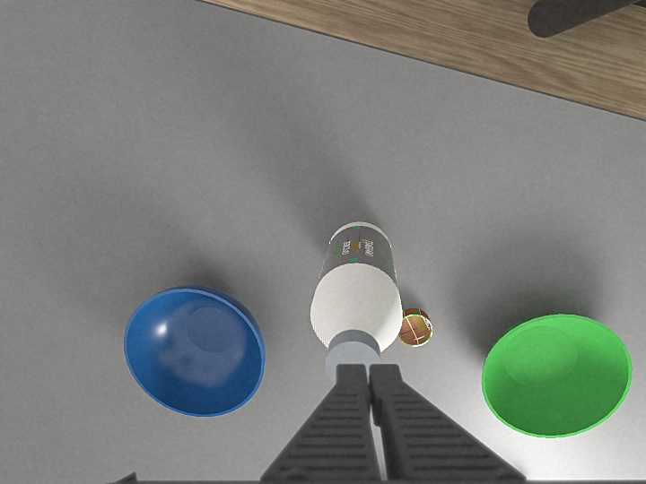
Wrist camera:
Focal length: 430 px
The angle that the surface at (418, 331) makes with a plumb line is 90°.
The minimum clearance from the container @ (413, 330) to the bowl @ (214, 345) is 12.7 centimeters.
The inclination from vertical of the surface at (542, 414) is 35°.
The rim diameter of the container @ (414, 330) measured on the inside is 3.2 centimeters.
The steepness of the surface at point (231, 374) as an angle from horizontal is 48°.
